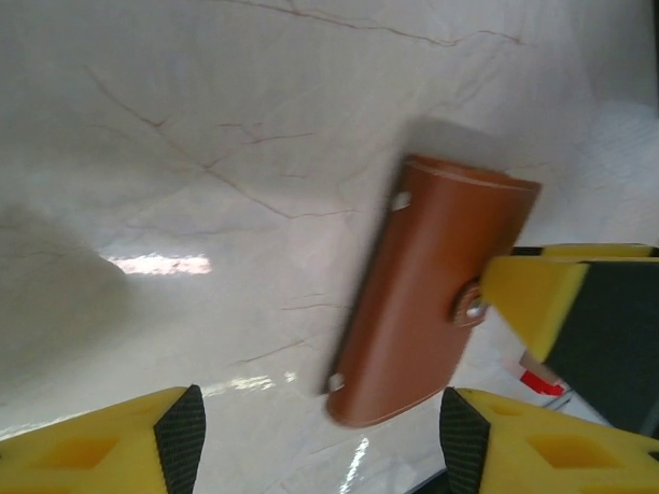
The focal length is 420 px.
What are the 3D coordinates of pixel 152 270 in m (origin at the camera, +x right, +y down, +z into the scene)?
(-0.042, 0.006, 0.098)

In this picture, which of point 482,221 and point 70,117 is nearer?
point 70,117

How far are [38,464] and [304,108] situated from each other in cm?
8.8

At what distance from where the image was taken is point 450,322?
6.79 inches

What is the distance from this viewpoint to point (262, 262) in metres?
0.119

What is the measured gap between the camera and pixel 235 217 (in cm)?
10.7

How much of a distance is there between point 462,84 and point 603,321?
0.087m

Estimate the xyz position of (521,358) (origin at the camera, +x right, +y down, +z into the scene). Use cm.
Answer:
(15.7, 9.2, 34.8)

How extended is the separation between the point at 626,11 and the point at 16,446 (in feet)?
0.857

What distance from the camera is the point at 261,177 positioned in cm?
10.6

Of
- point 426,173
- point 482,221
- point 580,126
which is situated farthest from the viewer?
point 580,126

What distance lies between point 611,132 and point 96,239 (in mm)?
277

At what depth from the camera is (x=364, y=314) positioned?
151mm

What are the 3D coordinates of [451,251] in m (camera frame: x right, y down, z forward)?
(0.042, 0.002, 0.148)

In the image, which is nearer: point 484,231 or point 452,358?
point 484,231

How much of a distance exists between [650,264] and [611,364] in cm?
3.2

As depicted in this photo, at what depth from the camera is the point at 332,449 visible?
20.1cm

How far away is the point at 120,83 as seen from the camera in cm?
7.7

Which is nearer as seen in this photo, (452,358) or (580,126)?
(452,358)

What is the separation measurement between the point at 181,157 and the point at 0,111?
3.2 cm

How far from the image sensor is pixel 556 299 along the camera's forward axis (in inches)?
5.39

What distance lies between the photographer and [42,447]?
0.063 meters

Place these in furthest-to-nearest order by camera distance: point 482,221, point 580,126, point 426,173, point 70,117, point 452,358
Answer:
point 580,126
point 452,358
point 482,221
point 426,173
point 70,117
